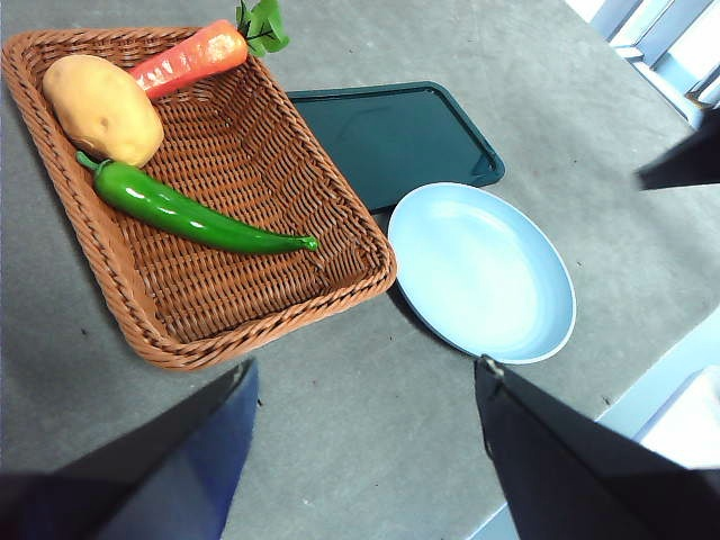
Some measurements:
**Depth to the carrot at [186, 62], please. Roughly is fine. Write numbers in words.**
forty-one centimetres

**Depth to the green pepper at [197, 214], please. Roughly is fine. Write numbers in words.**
thirty-seven centimetres

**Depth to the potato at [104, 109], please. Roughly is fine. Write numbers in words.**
thirty-five centimetres

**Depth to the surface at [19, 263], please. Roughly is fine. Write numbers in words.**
thirty-four centimetres

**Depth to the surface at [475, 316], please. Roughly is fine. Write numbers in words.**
forty-six centimetres

